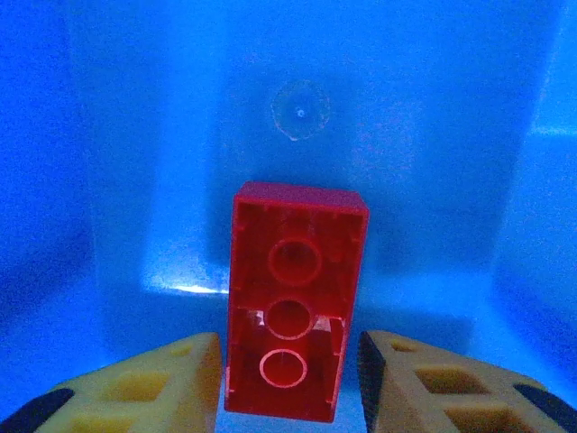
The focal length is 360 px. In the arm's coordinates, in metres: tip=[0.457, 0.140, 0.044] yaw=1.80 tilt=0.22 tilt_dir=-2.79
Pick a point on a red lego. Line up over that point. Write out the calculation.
Red lego: at (297, 234)
Spot straight below the gripper: (289, 351)
Gap right in the picture ≈ 0.002 m
Gap up in the picture ≈ 0.031 m
Picture right, in the arm's axes = (cos(yaw), sin(yaw)) = (cos(1.80), sin(1.80)) = (-0.227, 0.974)
Picture up, in the arm's axes = (-sin(yaw), cos(yaw)) = (-0.974, -0.227)
Move = gap right * picture right + gap up * picture up = 0.002 * (-0.227, 0.974) + 0.031 * (-0.974, -0.227) = (-0.031, -0.005) m
Target = tip + move = (0.457, 0.140) + (-0.031, -0.005) = (0.426, 0.135) m
Distance to move = sqrt((-0.031)^2 + (-0.005)^2) = 0.031 m
Lined up before moving (within 0.02 m)? 0.031 >= 0.02, so no
